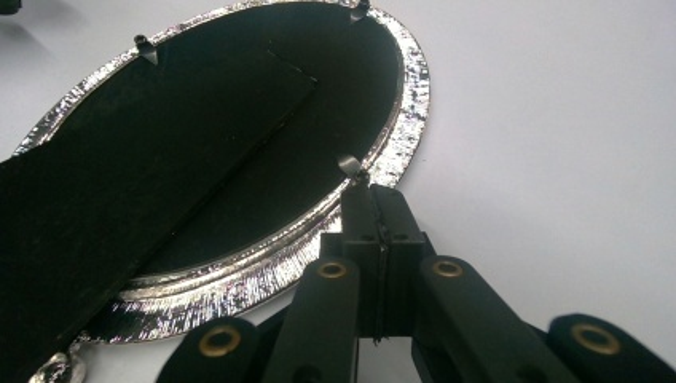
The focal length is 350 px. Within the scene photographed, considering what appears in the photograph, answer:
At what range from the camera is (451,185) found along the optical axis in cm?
12.5

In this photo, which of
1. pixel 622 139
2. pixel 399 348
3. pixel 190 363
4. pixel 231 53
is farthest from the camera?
pixel 231 53

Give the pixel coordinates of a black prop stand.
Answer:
(120, 184)

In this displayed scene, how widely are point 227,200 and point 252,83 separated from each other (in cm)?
6.9

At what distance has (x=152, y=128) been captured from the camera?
0.485ft

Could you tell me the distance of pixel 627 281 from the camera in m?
0.109

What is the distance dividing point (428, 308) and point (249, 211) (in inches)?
2.43

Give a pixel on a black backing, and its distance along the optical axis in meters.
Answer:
[239,144], 0.127 meters

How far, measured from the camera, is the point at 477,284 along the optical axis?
0.205ft

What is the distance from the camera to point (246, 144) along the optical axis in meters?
0.126

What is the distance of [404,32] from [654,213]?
123 millimetres

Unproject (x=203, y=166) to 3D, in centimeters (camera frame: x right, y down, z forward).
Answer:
(-4.7, -0.9, 12.2)

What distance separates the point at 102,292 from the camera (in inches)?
3.72

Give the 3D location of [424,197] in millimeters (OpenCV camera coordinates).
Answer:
(31, 2, 123)

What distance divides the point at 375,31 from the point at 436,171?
0.263ft

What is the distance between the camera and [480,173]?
12.9cm

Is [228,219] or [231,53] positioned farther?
[231,53]

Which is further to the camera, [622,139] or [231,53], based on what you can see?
[231,53]

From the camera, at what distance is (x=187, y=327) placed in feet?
0.295
